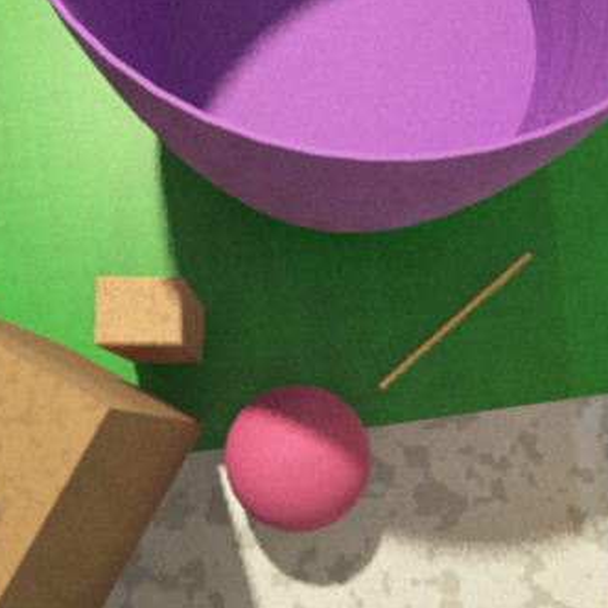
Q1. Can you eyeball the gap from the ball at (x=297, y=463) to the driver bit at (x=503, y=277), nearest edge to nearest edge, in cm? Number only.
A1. 2

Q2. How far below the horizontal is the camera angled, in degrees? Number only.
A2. 81

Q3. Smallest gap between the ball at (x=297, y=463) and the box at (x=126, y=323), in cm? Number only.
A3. 2

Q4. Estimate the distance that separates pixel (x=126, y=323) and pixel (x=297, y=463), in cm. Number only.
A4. 6

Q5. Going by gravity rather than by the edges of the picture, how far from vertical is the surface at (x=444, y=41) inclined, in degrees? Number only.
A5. 90

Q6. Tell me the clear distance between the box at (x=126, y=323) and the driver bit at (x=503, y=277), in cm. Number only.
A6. 6

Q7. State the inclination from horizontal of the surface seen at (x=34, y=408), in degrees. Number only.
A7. 0

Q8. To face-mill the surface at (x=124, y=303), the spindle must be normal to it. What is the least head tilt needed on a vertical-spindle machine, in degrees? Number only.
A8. 0

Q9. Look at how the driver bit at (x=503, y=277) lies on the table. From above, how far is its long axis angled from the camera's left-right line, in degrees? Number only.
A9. 41

